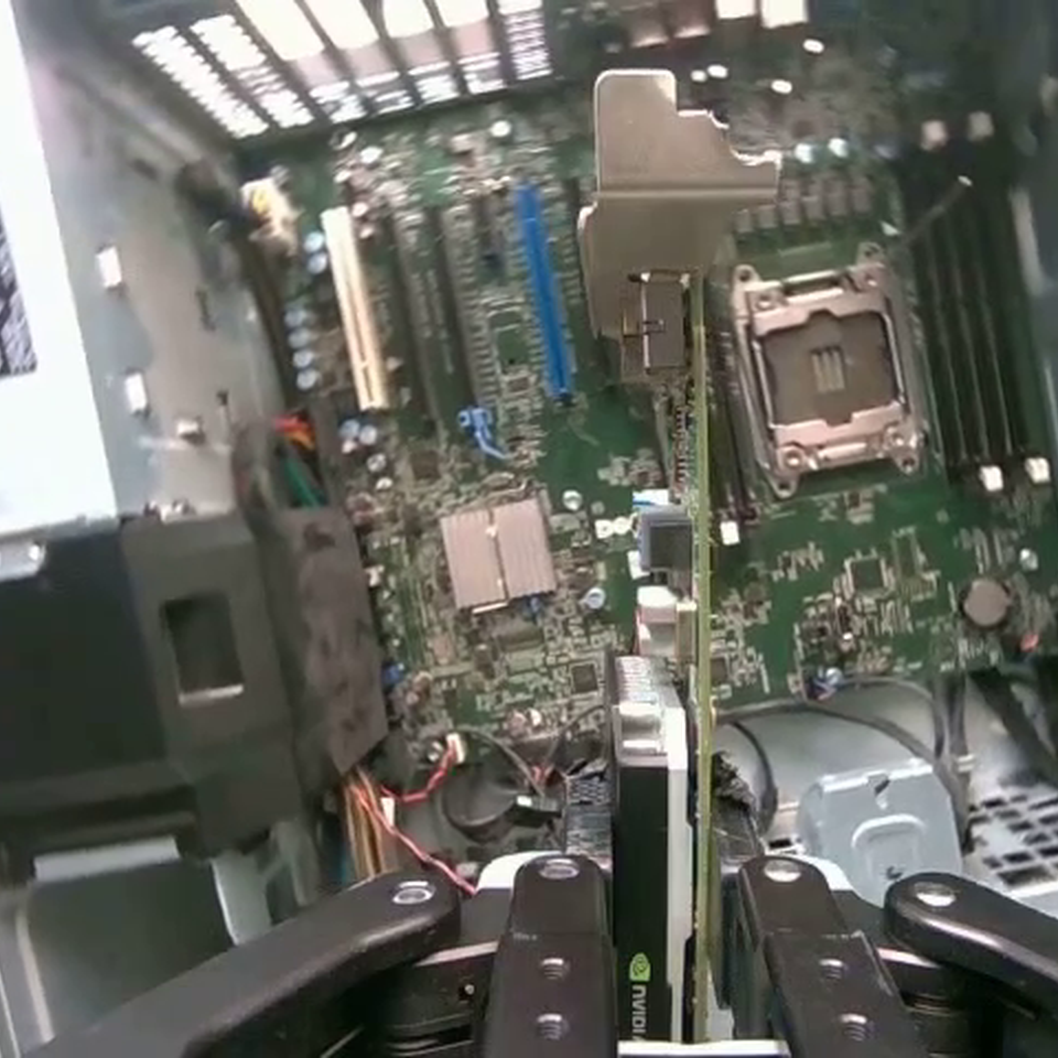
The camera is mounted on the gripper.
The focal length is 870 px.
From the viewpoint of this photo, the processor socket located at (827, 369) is 38 centimetres away.
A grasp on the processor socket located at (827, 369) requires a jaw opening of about 7 centimetres.
